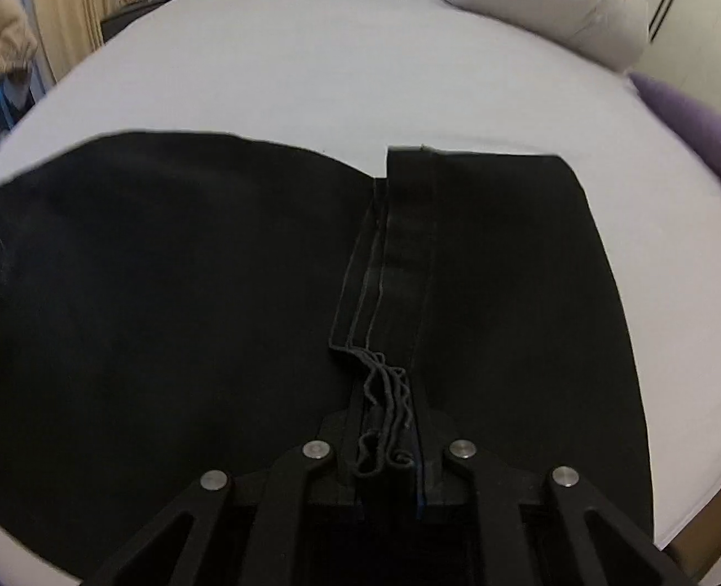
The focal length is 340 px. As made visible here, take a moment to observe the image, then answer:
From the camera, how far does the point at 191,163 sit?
0.593ft

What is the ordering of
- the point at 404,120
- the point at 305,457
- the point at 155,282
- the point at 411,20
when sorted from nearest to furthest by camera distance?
1. the point at 305,457
2. the point at 155,282
3. the point at 404,120
4. the point at 411,20

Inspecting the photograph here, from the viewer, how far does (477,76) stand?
357mm

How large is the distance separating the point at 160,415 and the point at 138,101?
13.79 inches

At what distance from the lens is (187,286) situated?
0.483ft

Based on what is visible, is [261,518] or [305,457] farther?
[305,457]

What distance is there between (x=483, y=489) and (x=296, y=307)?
0.11 m

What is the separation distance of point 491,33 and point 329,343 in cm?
71.2

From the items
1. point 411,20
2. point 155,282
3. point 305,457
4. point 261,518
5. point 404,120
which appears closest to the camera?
point 261,518

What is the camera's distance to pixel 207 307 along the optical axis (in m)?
0.14

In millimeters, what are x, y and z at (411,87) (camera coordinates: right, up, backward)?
(51, 223, -313)

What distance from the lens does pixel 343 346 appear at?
5.40 inches

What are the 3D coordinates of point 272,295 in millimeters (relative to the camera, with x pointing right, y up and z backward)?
(-39, -1, -148)

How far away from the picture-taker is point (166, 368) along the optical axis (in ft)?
0.42

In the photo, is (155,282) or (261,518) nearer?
(261,518)

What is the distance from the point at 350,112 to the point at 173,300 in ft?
0.73

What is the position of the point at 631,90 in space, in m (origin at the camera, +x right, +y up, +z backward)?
(0.660, 0.514, -0.514)

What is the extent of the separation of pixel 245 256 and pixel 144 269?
6.0 centimetres

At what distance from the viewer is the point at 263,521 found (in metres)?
0.06

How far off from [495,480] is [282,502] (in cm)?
4.9

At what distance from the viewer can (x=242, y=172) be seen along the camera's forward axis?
17.9 cm

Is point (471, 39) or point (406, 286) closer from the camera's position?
point (406, 286)

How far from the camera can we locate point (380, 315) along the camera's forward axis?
14.3cm
